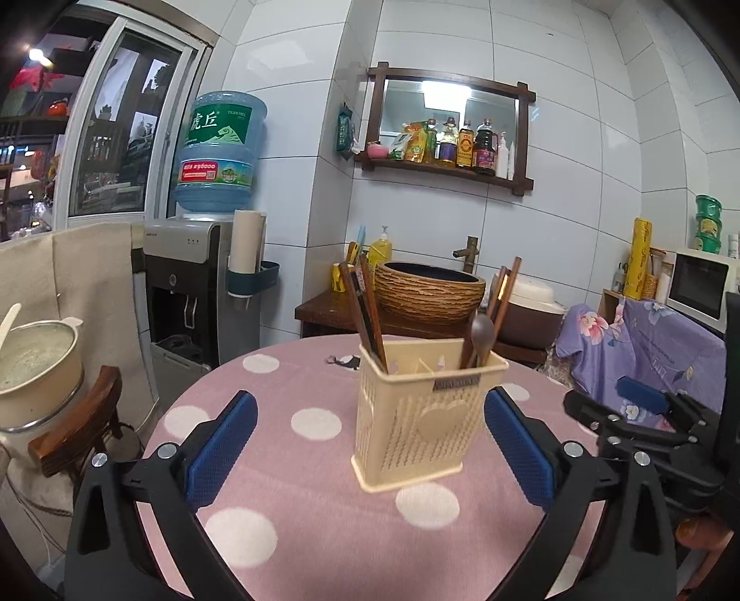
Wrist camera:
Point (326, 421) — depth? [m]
0.374 meters
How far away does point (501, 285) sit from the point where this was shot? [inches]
12.0 inches
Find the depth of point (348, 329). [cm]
84.2 centimeters
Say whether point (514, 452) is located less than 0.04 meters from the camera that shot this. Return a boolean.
false
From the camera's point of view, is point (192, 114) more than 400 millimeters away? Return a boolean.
true
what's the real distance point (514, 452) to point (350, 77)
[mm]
1235 millimeters
